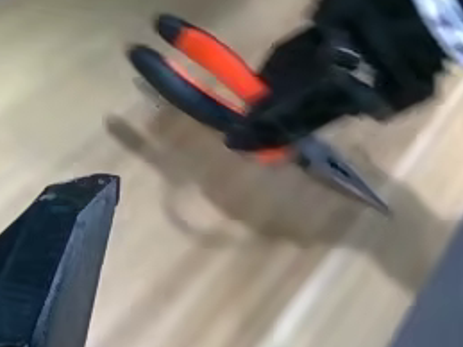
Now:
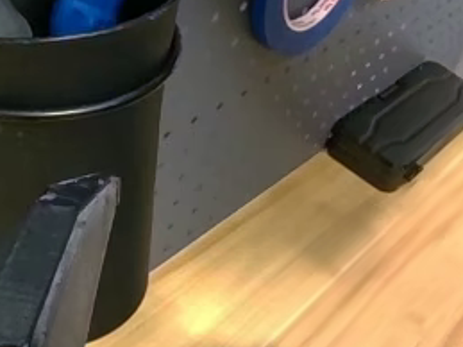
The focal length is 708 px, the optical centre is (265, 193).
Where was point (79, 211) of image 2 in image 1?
on the gripper
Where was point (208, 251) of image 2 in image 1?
[4, 19]
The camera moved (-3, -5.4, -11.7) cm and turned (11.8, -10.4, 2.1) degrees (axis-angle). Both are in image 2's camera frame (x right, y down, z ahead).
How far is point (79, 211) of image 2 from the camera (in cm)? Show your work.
In image 1: it moves with the camera, so can't triangulate
Depth ≈ 10.3 cm
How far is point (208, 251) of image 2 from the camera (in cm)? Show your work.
In image 1: (4, 19)
Lens distortion: small
Without the rotation = (4, 19) rotated by (-11.8, 10.4, -2.1) degrees = (144, 180)
Disparity in y = 180 - 251 = -71 px
Pixels from centre = 180 - 193 = -13 px
Depth = (focal length * move down - pixels from centre * move ahead) / disparity = (708 * (-5.4) - (-13) * (-11.7)) / (-71) = (-3823.2 - 152.1) / (-71) = -3975.3 / (-71) = 56.0 cm
